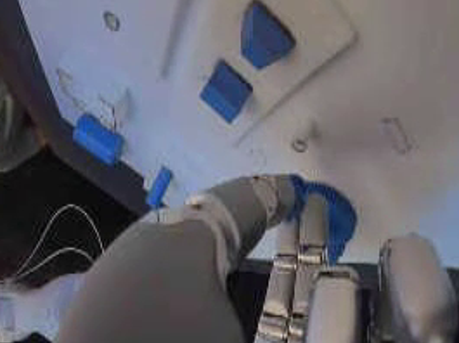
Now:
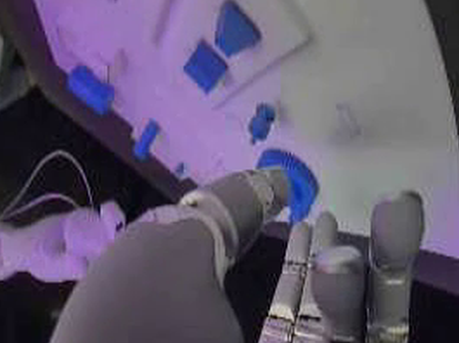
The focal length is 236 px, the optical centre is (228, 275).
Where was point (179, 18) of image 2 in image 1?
[191, 39]
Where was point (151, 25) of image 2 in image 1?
[159, 51]
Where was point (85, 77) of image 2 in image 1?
[91, 126]
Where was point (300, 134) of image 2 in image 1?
[337, 161]
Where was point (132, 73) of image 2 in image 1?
[140, 116]
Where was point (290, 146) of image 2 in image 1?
[325, 176]
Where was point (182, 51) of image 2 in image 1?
[196, 78]
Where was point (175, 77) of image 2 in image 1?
[189, 111]
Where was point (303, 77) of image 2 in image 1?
[343, 90]
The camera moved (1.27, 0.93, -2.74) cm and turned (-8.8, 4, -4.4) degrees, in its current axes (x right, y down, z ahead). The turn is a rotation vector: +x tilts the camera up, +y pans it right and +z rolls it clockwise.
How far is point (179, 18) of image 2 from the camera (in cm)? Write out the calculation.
Same point in image 1: (191, 39)
Lens distortion: too large to triangulate
Depth ~ 11.4 cm
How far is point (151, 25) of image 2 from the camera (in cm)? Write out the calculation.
Same point in image 1: (159, 51)
Lens distortion: too large to triangulate
Depth ~ 12.1 cm
